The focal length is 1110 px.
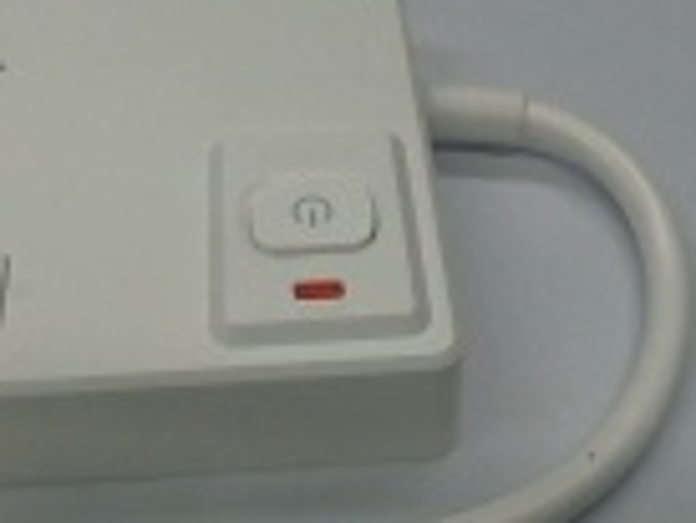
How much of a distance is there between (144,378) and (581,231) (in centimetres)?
8.7

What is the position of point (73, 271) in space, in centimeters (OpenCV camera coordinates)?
(-3.9, 0.1, 15.7)

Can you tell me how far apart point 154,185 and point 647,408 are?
82mm

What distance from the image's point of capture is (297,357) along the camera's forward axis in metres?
0.149

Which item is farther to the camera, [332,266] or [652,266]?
[652,266]

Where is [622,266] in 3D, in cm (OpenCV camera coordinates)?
(4.7, 0.1, 19.1)

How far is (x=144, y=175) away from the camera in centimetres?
16.9

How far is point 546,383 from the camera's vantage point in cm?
17.6

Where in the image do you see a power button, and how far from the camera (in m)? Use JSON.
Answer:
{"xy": [312, 220], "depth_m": 0.160}

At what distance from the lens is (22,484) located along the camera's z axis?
0.162m

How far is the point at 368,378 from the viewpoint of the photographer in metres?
0.150

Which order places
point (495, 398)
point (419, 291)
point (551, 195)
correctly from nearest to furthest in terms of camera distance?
1. point (419, 291)
2. point (495, 398)
3. point (551, 195)

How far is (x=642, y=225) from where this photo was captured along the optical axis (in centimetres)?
18.9

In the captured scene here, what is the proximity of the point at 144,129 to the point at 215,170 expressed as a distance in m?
0.015

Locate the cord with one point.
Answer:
(617, 454)

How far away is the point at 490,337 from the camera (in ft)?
0.597

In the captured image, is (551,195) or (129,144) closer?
(129,144)

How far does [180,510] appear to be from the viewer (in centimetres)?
16.2
